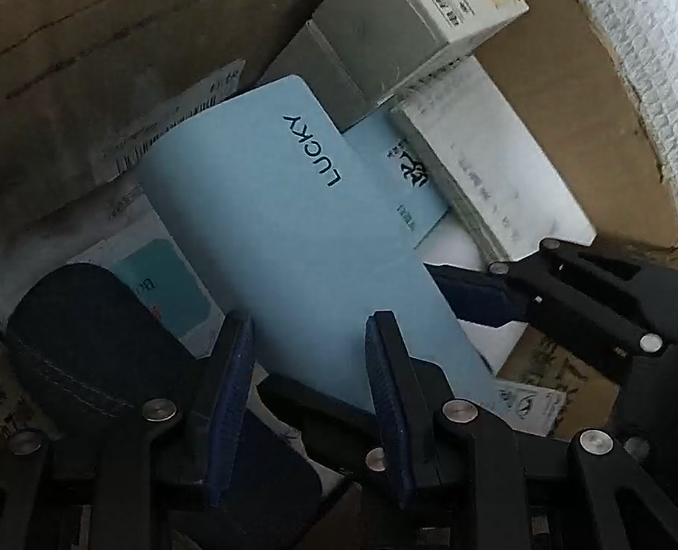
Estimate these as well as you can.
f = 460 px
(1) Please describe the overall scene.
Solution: Black gripper fingers with blue pads reach into a cardboard box filled with assorted items. Among them are a light blue item marked "LUCKY", a dark fabric case with visible stitching, and several pale boxes. The lighting is rather dim.
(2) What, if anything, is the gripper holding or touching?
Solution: The gripper appears to be touching a light blue item with dark lettering on it.
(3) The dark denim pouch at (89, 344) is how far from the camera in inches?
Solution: 5.2
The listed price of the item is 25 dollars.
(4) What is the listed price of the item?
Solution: The listed price of the item is 25 dollars.
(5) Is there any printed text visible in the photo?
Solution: Yes, printed text is visible on items in the photo.
